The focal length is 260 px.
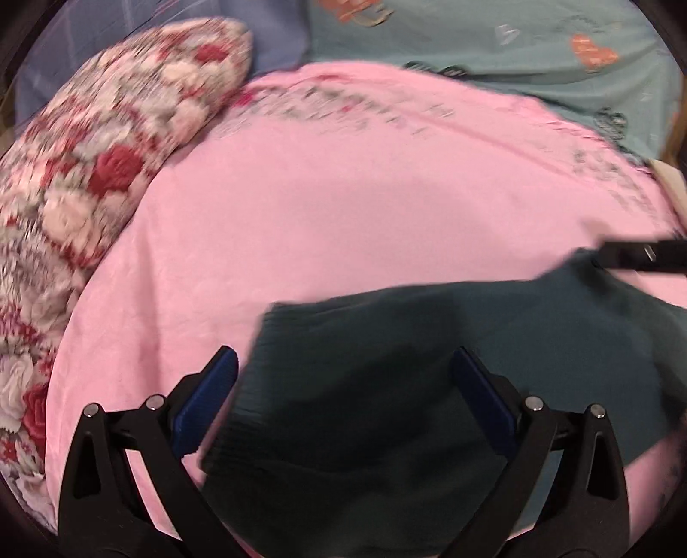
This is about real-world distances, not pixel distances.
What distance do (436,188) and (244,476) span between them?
0.791ft

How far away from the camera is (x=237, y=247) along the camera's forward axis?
0.18 m

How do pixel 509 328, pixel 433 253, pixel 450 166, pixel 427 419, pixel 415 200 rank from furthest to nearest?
pixel 450 166, pixel 415 200, pixel 433 253, pixel 509 328, pixel 427 419

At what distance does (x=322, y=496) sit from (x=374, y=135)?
0.32 m

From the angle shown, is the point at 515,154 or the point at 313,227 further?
the point at 515,154

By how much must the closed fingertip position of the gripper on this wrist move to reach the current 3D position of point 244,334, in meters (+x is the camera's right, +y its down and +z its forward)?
(-0.055, 0.000, 0.009)

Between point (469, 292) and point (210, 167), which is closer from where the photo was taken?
point (469, 292)

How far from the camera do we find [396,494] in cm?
7.5

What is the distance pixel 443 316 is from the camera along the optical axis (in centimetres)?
12.3

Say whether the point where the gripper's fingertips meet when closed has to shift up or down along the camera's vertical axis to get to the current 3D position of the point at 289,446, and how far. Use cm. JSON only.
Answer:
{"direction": "down", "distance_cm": 3.3}

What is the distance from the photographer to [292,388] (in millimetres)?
99

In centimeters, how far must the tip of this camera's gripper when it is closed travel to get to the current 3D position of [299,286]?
4.7

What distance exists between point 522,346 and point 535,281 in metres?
0.05

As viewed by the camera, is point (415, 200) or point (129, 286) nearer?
point (129, 286)

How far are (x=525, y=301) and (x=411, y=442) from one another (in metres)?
0.11

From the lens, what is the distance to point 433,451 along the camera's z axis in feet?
0.28

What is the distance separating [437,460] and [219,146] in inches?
14.19

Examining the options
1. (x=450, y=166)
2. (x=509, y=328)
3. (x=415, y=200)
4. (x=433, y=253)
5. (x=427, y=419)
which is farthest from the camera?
(x=450, y=166)

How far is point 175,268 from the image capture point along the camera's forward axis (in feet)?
0.55

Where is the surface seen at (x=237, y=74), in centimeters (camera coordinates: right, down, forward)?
(-18.9, -35.7, 34.7)

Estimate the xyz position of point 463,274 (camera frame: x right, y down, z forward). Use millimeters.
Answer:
(80, 1, 162)

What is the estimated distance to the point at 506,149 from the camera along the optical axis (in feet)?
0.88

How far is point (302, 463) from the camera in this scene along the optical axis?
0.08 m

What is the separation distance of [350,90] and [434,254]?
35.4 centimetres

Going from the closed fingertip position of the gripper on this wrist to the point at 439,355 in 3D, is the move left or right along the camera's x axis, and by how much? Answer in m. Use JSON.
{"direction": "right", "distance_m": 0.044}

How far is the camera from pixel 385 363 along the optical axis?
0.350 ft

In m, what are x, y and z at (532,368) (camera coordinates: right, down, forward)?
(0.104, 0.052, 0.110)
